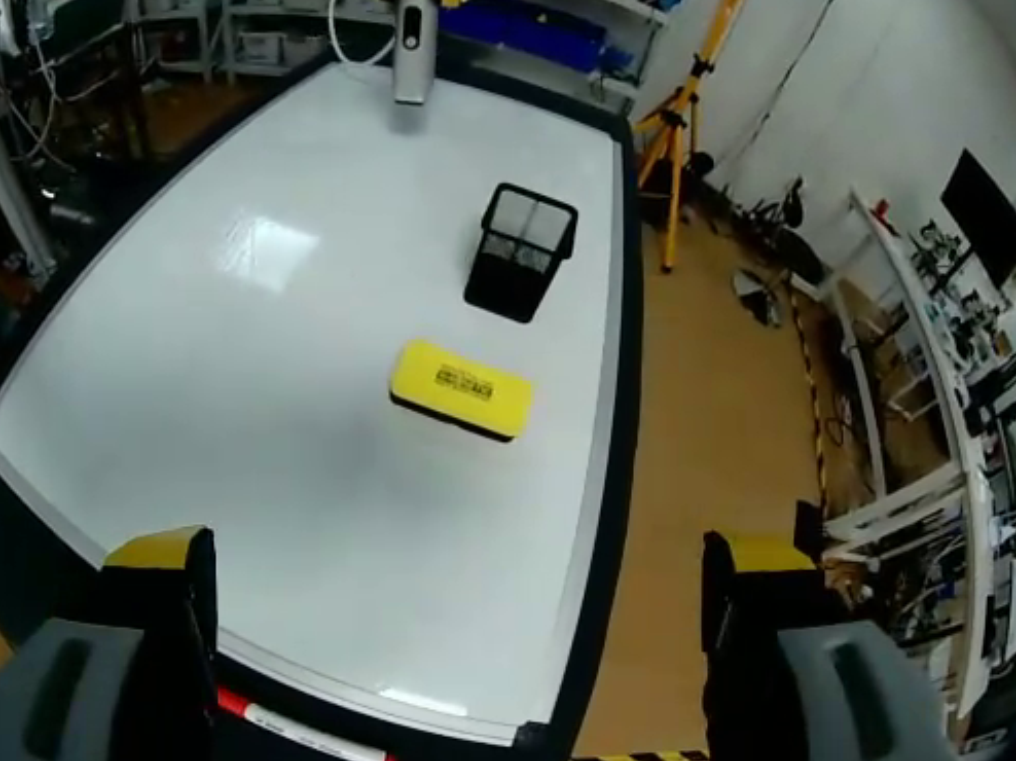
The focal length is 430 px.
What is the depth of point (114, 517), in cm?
24.4
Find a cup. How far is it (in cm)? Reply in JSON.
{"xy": [523, 249], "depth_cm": 34.6}
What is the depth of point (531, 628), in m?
0.268
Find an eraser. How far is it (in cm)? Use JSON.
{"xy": [461, 387], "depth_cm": 34.2}
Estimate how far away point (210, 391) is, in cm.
32.2
